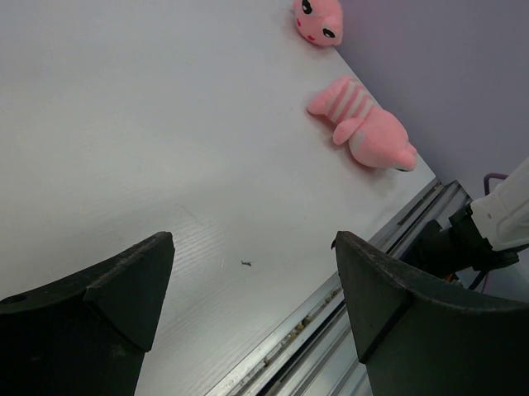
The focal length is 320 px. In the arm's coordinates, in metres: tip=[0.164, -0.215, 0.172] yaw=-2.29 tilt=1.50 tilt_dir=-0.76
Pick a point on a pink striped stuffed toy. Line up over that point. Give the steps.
Pink striped stuffed toy: pixel (375, 135)
Where the gripper would land: (160, 322)
Error right in the picture ≈ 0.260 m
Error up in the picture ≈ 0.295 m
Picture right, in the arm's axes = (cos(yaw), sin(yaw)) = (cos(-2.29), sin(-2.29)) = (-0.659, -0.752)
Picture up, in the arm's axes = (-sin(yaw), cos(yaw)) = (0.752, -0.659)
Move = error right × picture right + error up × picture up = 0.260 × (-0.659, -0.752) + 0.295 × (0.752, -0.659) = (0.050, -0.390) m
Goal = tip + move = (0.164, -0.215) + (0.050, -0.390) = (0.214, -0.605) m
Length of the move = √(0.050² + (-0.390)²) = 0.393 m
Lined up before the move (within 0.02 m)? 0.393 ≥ 0.02, so no
